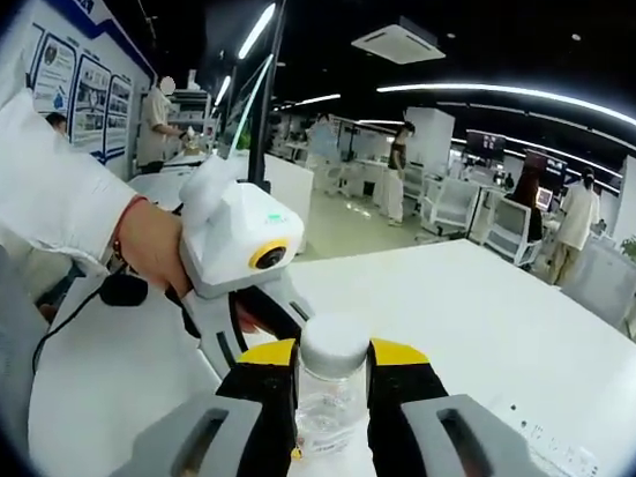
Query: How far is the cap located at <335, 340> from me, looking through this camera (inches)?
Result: Approximately 3.9 inches.
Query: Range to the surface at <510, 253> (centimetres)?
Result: Approximately 175.6 centimetres.
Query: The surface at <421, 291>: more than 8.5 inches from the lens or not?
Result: Yes.
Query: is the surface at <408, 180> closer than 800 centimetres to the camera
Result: Yes.
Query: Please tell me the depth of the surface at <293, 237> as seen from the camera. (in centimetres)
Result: Approximately 14.4 centimetres.
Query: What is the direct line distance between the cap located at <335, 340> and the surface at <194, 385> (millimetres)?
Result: Approximately 225 millimetres.
